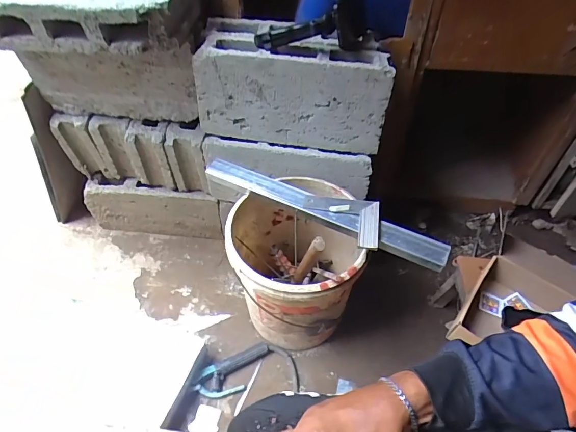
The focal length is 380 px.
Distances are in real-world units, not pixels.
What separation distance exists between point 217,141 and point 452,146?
0.82 metres

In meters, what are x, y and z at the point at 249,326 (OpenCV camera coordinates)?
(-0.102, 0.294, 1.004)

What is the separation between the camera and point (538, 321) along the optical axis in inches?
14.73

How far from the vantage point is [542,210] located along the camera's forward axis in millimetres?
1270

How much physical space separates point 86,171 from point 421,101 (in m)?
0.96

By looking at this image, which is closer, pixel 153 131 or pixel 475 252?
pixel 153 131

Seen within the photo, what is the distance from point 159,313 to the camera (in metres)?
1.03

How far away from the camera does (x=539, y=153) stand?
3.601 ft

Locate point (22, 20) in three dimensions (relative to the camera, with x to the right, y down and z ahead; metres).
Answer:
(-0.486, -0.358, 0.694)

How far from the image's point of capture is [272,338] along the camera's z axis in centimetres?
92.6

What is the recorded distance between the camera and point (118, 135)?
95.1 centimetres

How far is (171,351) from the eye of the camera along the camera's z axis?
3.093 feet

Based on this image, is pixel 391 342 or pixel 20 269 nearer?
pixel 391 342

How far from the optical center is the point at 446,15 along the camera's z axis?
2.889 feet

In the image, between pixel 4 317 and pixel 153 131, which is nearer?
pixel 153 131

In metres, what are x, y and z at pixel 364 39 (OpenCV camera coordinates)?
(0.171, -0.396, 0.850)

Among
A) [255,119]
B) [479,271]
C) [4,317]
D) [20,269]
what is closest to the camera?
[255,119]

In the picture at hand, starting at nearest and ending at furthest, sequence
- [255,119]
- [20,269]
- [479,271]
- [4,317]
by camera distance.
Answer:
[255,119] < [479,271] < [4,317] < [20,269]

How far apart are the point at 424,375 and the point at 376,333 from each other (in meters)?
0.70

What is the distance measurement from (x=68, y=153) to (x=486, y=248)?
1.29m

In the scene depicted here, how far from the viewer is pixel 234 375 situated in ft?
3.00

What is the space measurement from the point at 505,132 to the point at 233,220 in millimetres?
1057

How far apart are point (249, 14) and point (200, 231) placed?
24.31 inches
